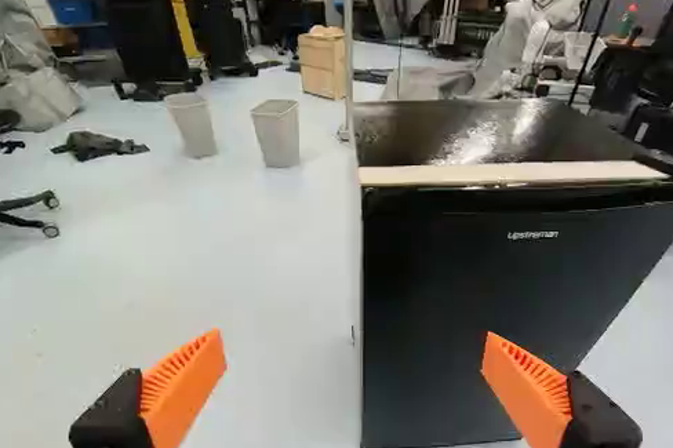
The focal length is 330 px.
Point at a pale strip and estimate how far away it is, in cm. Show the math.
Position in the image: (510, 174)
Endpoints: (359, 178), (659, 171)
Size in the image = sqrt((659 - 359)^2 + (178 - 171)^2) = 300 px
Actual size ≈ 42.5 cm
Depth = focal length * actual size / size in the image = 330 * 42.5 / 300 = 46.8 cm
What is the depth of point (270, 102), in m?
2.03
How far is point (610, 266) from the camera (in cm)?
49.4
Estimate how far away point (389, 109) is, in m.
0.66
